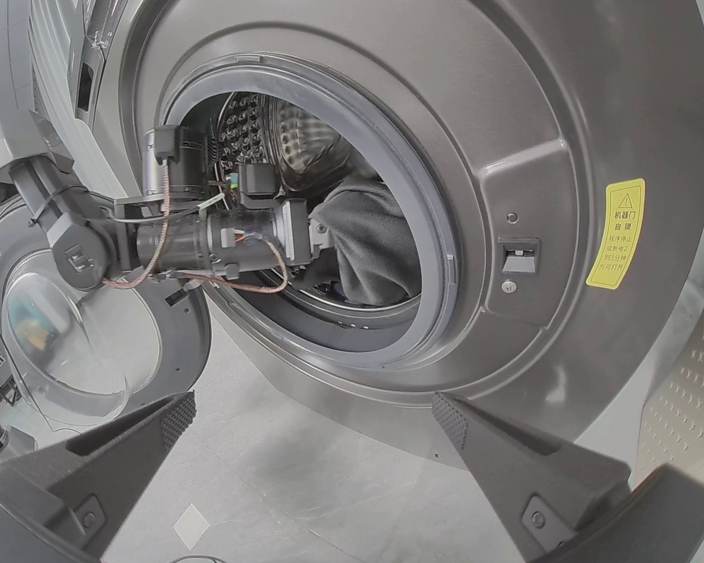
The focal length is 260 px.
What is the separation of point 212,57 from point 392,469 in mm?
639

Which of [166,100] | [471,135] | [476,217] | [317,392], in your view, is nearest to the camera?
[471,135]

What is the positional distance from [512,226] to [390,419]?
33.9 cm

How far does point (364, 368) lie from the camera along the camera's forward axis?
0.30 m

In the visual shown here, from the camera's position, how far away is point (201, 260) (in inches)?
7.01

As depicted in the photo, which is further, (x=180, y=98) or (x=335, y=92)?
(x=180, y=98)

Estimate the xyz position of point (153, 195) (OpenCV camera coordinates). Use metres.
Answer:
(-0.156, -0.068, 0.157)

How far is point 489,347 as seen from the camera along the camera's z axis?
7.06 inches

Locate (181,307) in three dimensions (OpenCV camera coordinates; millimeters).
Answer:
(-256, 43, 332)

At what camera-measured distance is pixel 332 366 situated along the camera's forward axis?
34.5 centimetres

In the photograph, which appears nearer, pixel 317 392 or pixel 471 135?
pixel 471 135

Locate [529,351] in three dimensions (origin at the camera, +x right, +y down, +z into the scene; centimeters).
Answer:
(12.3, 4.8, 15.8)

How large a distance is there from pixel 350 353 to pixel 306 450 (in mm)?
385

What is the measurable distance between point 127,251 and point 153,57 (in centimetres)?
16.8

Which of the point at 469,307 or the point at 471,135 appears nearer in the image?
the point at 471,135

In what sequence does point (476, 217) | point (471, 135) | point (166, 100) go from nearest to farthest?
point (471, 135) < point (476, 217) < point (166, 100)

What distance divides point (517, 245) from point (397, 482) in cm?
50.0

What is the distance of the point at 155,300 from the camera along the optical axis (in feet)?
1.01

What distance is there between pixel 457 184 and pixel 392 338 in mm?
189

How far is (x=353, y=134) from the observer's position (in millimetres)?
118

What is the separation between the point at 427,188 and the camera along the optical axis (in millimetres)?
121

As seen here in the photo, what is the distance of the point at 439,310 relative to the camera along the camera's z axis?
174 millimetres

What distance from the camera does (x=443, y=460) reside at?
39.9 centimetres
